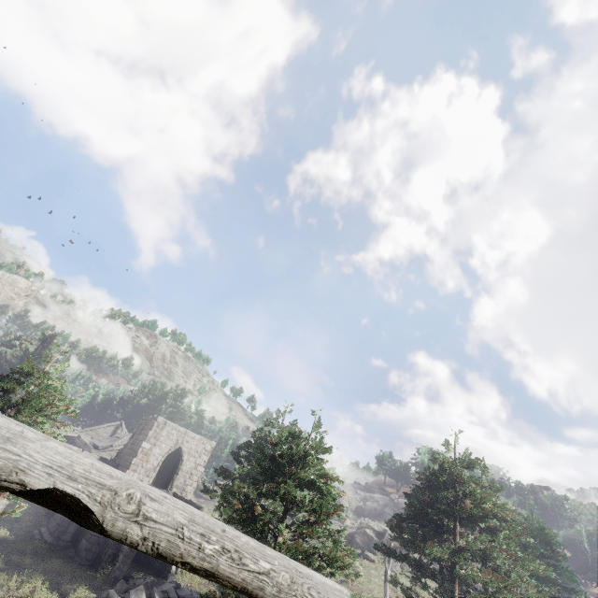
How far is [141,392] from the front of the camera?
5859cm

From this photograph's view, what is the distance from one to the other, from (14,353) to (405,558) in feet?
171

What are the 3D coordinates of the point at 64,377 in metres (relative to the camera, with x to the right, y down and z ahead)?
(-51.68, 17.16, 65.75)

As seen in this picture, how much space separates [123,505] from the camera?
2615mm

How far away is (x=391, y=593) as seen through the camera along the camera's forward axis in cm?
2753

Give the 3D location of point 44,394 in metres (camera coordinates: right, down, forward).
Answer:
(-11.18, 4.21, 13.13)

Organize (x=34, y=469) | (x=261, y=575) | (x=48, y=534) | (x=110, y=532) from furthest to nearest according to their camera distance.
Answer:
(x=48, y=534) → (x=261, y=575) → (x=110, y=532) → (x=34, y=469)

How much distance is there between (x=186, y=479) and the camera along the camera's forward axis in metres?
25.5

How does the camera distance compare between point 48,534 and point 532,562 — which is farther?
point 48,534

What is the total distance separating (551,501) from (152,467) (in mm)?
97096

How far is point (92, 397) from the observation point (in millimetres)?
60719

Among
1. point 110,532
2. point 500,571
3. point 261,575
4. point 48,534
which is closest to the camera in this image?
point 110,532

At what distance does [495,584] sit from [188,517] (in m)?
16.7

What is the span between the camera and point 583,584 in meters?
58.0

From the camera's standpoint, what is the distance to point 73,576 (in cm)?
1773

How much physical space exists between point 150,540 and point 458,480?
61.4 feet

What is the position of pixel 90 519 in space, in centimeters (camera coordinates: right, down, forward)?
(-176, 185, 252)

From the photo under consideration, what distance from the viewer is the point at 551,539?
23.4m

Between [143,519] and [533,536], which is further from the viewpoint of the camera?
[533,536]

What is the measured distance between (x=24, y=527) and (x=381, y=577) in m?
33.3

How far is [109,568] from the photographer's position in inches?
738

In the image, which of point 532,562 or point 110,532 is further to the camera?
point 532,562

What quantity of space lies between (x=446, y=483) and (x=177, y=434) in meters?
21.1
